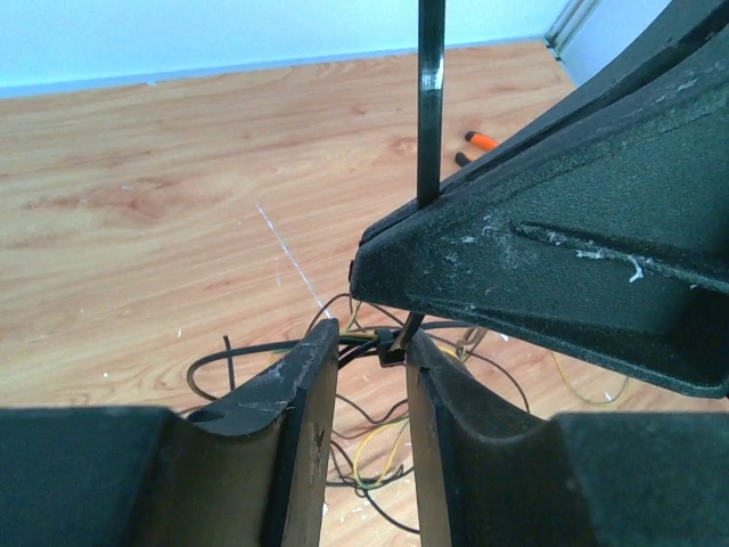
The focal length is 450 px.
### Length of the straight line joining the surface at (30, 462) and the surface at (408, 67)? (in cm) Round it. Number only.
67

### Quick one: the surface at (710, 35) or the surface at (483, 353), which is farther out from the camera?
surface at (483, 353)

### What's the additional depth of the surface at (68, 393) compared with the surface at (525, 501)? (in cm) Round it. Number only.
31

### Work out how far the surface at (74, 171) is from the camera's viewpoint. (in cm) Round it. Number only.
43

### Distance of the surface at (30, 462) from the lens? (in cm) Round it. Number only.
3

### How much distance separates the camera from the surface at (408, 67)? (in cm) Round it. Number only.
63

